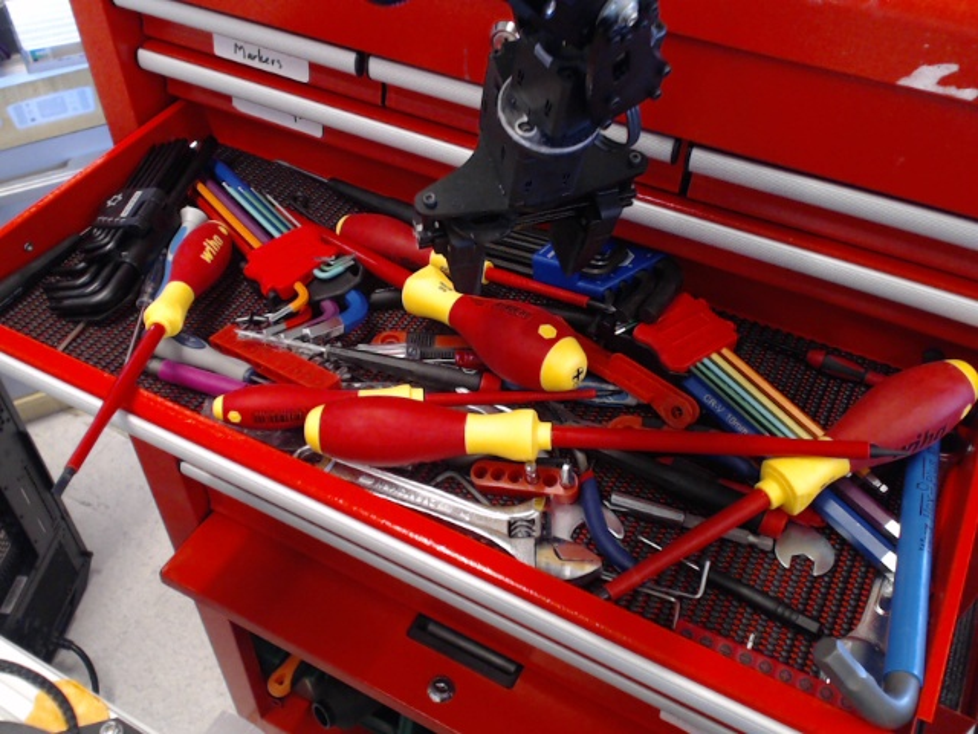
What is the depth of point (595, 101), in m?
0.312
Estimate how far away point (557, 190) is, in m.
0.376
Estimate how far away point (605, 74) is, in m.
0.299
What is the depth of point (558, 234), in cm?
45.0
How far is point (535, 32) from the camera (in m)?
0.314
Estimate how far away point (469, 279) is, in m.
0.415
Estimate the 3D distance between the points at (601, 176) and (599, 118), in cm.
6.7
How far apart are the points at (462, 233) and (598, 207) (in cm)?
6.3
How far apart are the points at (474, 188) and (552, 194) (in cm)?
3.2
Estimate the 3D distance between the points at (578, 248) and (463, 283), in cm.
5.7
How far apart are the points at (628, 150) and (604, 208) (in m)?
0.026
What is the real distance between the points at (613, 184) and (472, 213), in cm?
6.8
